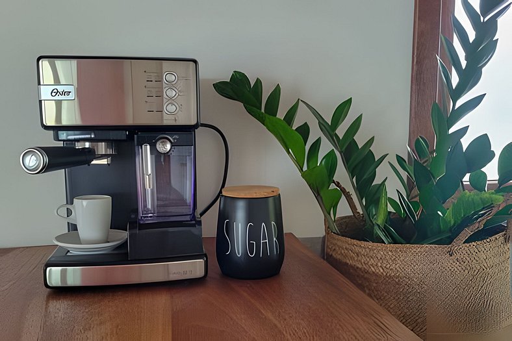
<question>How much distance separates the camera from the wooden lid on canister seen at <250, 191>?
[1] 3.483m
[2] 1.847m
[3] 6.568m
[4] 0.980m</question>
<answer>4</answer>
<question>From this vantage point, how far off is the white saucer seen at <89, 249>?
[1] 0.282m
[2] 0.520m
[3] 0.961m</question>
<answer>3</answer>
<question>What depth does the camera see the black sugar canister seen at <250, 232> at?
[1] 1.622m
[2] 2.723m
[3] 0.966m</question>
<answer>3</answer>
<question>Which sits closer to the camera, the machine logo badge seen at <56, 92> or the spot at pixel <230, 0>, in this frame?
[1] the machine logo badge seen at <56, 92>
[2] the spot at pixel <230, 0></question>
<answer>1</answer>
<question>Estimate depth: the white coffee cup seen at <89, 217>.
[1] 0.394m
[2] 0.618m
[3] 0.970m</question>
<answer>3</answer>
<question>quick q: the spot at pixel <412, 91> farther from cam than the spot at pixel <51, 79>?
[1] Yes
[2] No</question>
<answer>1</answer>
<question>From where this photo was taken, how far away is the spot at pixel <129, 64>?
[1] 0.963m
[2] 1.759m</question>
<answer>1</answer>
